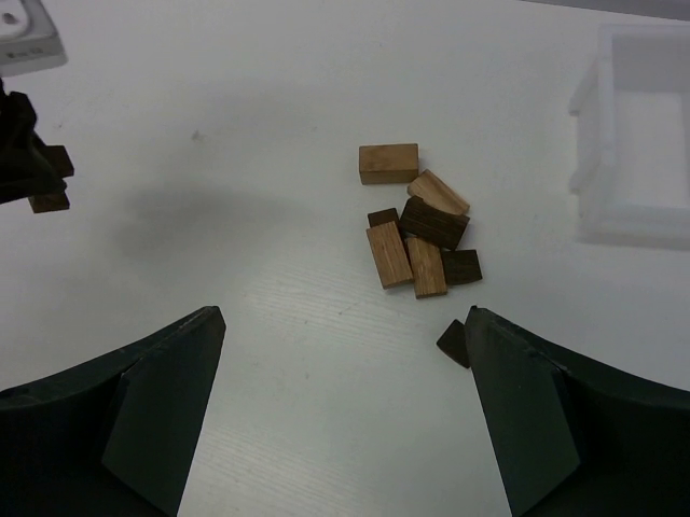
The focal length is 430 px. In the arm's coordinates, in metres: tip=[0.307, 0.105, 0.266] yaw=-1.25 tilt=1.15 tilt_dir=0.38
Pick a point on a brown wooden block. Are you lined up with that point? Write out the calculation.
Brown wooden block: pixel (384, 164)
Going straight down, the gripper lands at: (381, 360)
Gap right in the image: about 0.010 m
Gap up in the image: about 0.188 m
Image right, in the arm's axes = (cos(yaw), sin(yaw)) = (cos(-1.25), sin(-1.25)) = (0.315, -0.949)
Image up, in the arm's axes = (-sin(yaw), cos(yaw)) = (0.949, 0.315)
Move = gap right * image right + gap up * image up = 0.010 * (0.315, -0.949) + 0.188 * (0.949, 0.315) = (0.182, 0.050) m
Goal = tip + move = (0.307, 0.105) + (0.182, 0.050) = (0.489, 0.155) m
Length of the move = sqrt(0.182^2 + 0.050^2) = 0.189 m
Lined up (within 0.02 m)? 0.189 >= 0.02, so no
